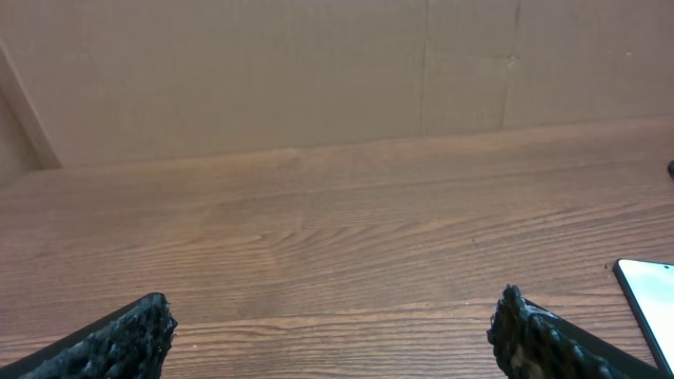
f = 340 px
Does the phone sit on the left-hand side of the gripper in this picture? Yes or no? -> no
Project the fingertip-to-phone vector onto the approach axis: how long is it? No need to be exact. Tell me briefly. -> 157 mm ahead.
